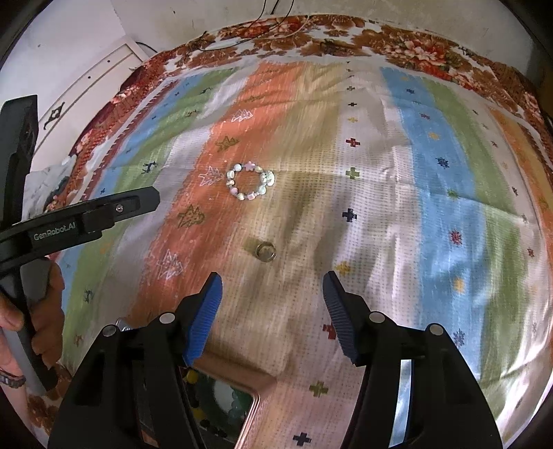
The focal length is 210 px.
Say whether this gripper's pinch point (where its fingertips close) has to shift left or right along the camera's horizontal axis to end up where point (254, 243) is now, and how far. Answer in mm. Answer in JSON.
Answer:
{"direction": "left", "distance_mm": 24}

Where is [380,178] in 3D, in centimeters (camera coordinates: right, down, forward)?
(12.6, -5.7, 23.0)

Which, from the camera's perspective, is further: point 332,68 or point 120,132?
point 120,132

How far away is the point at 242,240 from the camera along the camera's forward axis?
23.0 cm

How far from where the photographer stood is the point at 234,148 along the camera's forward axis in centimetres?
30.5

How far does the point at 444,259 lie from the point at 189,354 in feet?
0.807

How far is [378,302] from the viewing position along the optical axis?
0.174 m

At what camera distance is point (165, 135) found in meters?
0.369

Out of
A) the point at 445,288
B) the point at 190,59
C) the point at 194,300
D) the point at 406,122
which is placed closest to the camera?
the point at 194,300

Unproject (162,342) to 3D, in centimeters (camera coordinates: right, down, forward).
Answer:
(-4.1, 4.2, 6.0)

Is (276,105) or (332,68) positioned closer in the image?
(276,105)

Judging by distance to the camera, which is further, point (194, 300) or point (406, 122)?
point (406, 122)

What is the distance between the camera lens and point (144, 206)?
13.2 cm

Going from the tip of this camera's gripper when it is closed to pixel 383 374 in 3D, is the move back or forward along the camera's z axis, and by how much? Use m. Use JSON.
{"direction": "back", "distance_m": 0.083}

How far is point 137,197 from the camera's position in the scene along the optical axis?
0.407ft

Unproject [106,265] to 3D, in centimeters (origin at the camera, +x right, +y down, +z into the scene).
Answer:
(-25.5, 5.8, 24.2)

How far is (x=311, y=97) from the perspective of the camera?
1.114 feet

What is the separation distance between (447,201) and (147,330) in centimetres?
30.9

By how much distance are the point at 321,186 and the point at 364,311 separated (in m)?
0.180

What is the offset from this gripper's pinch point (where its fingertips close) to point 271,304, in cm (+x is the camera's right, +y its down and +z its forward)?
(-0.5, 3.8, 6.5)

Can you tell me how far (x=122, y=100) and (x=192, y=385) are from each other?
95.7 centimetres

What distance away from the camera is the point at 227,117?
13.70 inches

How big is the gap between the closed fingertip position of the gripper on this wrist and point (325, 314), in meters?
0.082

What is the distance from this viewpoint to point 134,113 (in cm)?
49.3

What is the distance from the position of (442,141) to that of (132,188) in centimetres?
53.8

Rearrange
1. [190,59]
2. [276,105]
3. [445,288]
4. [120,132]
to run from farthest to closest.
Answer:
[190,59] → [120,132] → [276,105] → [445,288]

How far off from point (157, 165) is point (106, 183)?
0.157m
